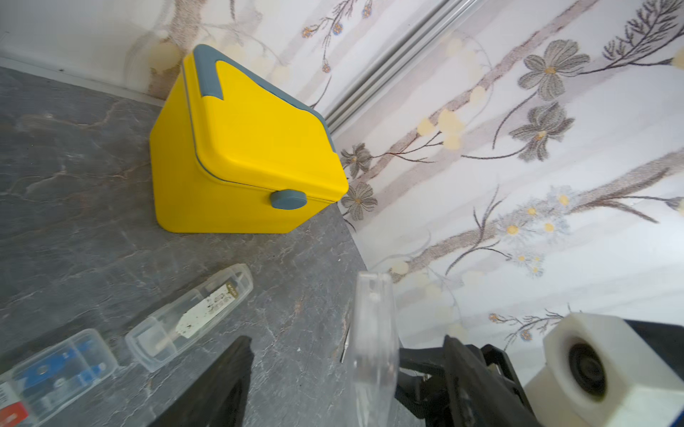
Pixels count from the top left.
Prompt: Gripper needs to go left or right to reach the yellow box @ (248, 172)?
Response: left

Prompt: In the direction the gripper is pointing, how far off is the yellow box (cm)?
Response: approximately 15.9 centimeters

